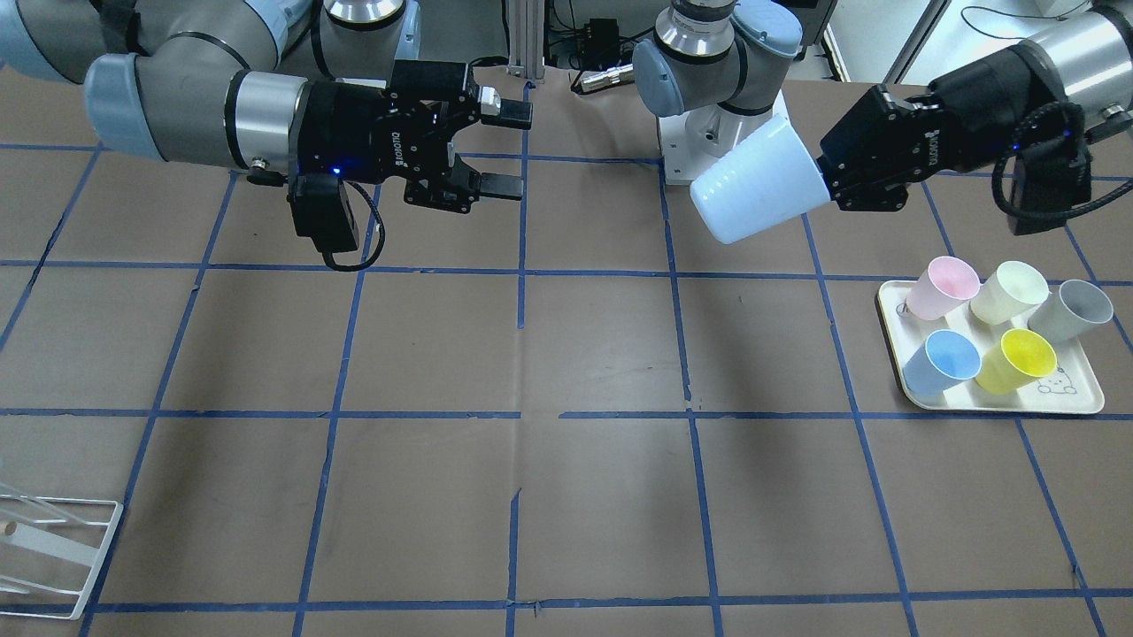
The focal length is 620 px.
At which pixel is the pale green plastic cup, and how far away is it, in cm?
(1014, 287), 93.9 cm
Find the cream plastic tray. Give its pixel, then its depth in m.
(959, 359), 0.868 m
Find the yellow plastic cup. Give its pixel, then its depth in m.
(1020, 357), 0.884 m
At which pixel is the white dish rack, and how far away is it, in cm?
(36, 540), 63.8 cm
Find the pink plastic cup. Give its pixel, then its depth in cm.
(945, 283), 94.2 cm
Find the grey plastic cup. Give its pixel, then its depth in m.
(1065, 313), 0.896 m
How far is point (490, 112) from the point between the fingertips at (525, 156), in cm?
6.2
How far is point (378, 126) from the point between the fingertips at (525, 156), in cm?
11.7
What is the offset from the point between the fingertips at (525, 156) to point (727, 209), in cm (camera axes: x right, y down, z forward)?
15.4, 5.3, -4.9
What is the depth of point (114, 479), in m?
0.783
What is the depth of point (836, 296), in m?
0.976
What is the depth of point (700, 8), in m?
0.823
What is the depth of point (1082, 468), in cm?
84.9
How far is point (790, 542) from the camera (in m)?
0.783
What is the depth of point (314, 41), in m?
0.908
